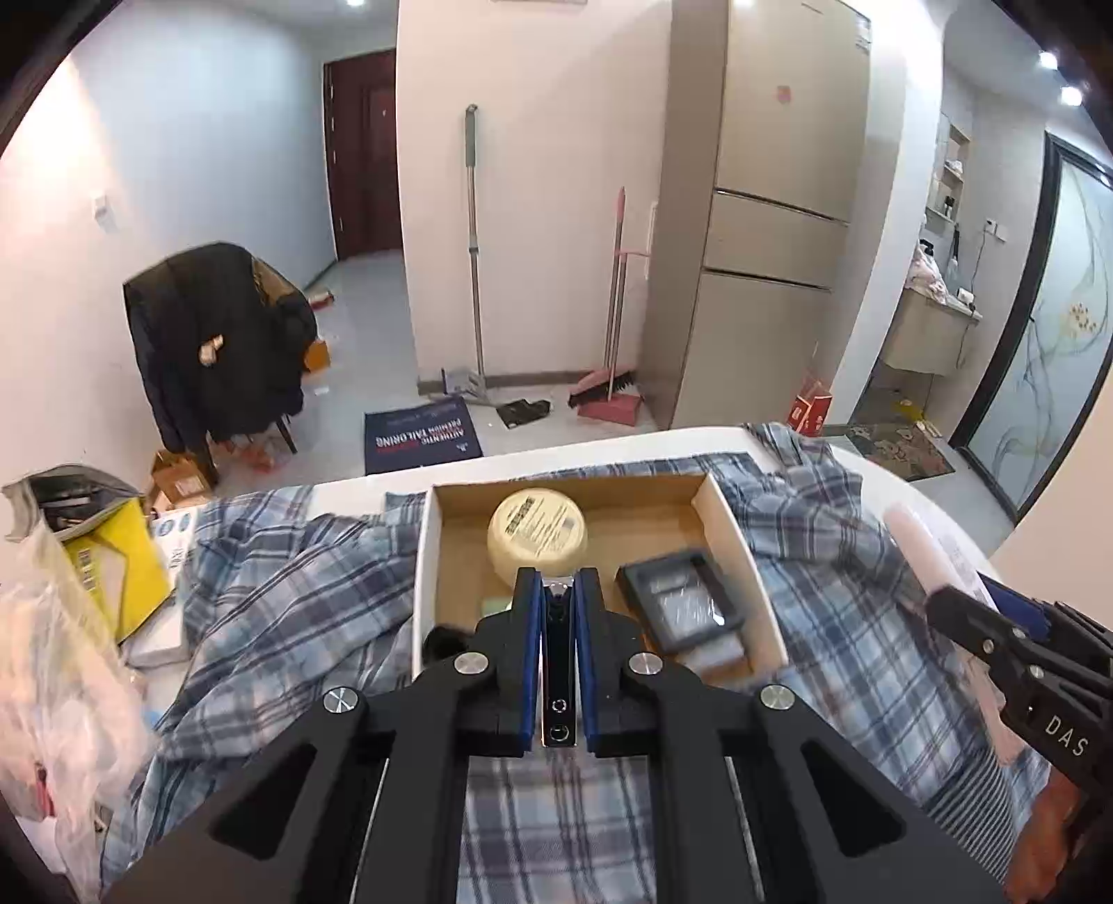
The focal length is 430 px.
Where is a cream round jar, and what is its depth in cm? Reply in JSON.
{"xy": [538, 533], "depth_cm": 29.4}
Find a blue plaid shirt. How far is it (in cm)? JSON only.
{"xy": [293, 599], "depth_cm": 26.9}
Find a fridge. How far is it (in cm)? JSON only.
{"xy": [773, 230], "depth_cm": 99.3}
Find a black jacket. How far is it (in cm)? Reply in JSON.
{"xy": [216, 348], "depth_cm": 93.5}
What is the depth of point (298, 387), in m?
1.275
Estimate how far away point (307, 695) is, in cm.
22.3
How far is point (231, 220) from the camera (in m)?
1.641
